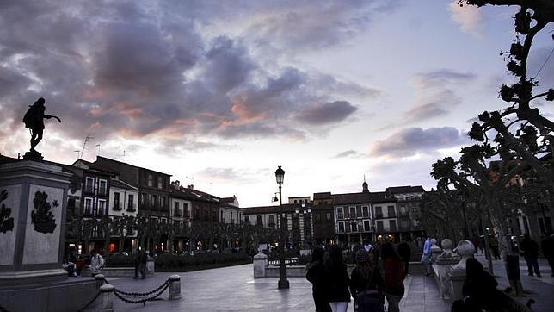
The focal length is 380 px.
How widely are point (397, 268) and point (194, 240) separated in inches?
2002

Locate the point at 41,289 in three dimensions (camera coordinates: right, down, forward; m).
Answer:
(-5.31, 3.00, 8.55)

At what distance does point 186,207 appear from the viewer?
61844mm

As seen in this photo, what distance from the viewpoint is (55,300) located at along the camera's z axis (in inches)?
350

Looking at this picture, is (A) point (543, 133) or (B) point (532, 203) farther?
(B) point (532, 203)

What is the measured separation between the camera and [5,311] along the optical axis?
768cm

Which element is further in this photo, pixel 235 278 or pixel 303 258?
pixel 303 258

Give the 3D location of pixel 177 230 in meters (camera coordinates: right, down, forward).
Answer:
(-12.53, 9.38, 47.78)

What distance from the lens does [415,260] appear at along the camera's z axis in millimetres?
23438

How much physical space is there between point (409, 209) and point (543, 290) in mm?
64764

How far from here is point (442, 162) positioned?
1795cm

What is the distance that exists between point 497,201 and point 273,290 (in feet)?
30.3

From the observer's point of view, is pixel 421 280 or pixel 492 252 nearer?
pixel 421 280

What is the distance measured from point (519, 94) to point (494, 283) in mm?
4637

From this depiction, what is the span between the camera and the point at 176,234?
52.0 meters

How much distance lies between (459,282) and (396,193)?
238 feet

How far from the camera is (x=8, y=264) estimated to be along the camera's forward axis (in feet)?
28.5

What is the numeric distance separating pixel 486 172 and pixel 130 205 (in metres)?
45.5

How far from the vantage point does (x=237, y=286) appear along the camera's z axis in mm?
17594

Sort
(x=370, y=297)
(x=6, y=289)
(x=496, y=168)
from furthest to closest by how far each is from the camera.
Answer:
(x=496, y=168)
(x=6, y=289)
(x=370, y=297)

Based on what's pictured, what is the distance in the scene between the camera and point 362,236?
76.6 meters

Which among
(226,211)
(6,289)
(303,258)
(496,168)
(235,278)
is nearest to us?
(6,289)

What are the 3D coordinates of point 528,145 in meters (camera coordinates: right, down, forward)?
(10.05, -0.43, 15.13)
